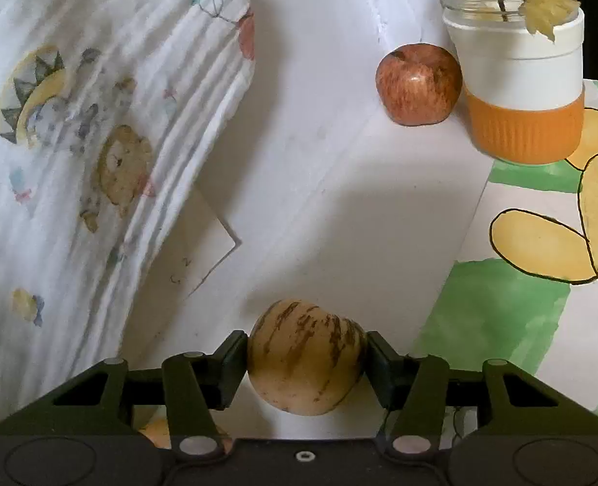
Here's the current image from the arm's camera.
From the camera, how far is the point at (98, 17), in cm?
~10.2 cm

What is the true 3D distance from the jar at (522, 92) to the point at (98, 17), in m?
~0.199 m

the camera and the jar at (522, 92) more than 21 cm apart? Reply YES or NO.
NO

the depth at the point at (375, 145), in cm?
~25.8 cm

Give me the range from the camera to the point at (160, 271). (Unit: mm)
~180 mm

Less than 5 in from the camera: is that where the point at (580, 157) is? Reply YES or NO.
NO

